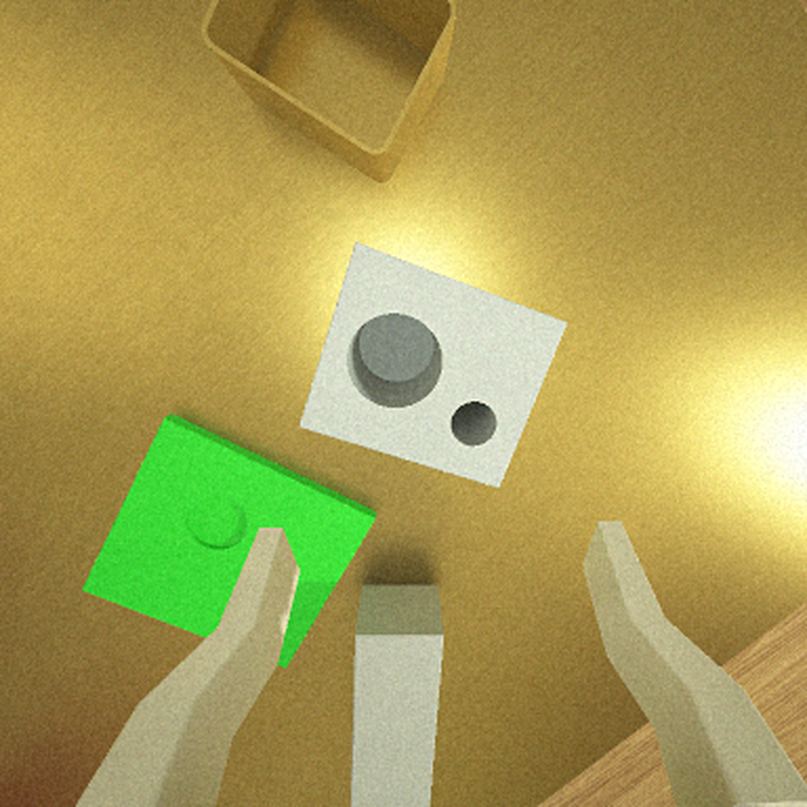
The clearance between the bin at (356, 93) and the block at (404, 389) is 3.3cm.
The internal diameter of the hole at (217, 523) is 3.1cm.
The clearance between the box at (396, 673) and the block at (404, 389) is 9.3cm.
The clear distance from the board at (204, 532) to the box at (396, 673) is 1.5cm.
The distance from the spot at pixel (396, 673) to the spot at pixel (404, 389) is 14.7cm.
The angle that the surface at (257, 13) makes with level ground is 90 deg.
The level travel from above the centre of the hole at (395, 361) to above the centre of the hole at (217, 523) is 13.4cm.
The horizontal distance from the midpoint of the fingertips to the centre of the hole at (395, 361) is 4.7cm.
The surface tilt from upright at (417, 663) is 90 deg.
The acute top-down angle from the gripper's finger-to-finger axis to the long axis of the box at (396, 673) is 85 deg.
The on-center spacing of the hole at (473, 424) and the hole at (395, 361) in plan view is 3.9cm.
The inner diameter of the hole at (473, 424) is 1.8cm.
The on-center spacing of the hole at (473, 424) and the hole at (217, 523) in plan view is 14.3cm.
